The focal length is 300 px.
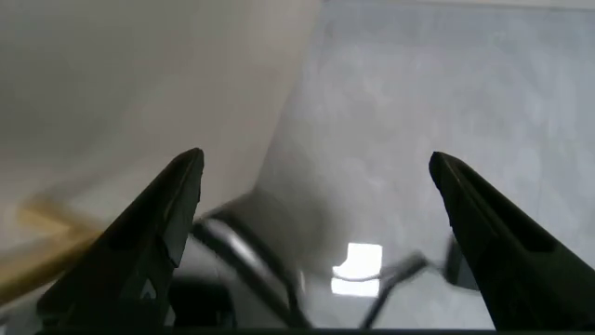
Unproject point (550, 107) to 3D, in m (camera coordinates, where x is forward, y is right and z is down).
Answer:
(0.713, 0.594, -0.142)

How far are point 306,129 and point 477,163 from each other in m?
0.414

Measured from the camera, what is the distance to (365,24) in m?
0.702

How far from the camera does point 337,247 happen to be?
2.409 ft

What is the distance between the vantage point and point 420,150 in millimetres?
719

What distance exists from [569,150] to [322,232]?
2.015 feet

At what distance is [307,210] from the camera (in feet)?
2.372

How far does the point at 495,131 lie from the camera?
0.716m

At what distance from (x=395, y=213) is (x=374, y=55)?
37.3cm

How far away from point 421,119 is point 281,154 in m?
0.337

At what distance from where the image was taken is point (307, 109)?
2.285ft

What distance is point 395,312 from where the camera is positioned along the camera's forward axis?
0.747 metres

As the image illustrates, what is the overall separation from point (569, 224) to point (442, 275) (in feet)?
1.061

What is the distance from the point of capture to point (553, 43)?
71.0cm

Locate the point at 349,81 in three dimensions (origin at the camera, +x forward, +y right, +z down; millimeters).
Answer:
(704, 120, -199)

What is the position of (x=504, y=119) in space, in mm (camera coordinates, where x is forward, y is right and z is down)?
(714, 486, -114)

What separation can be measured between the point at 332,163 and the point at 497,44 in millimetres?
475

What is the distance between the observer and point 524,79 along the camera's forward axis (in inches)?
27.94
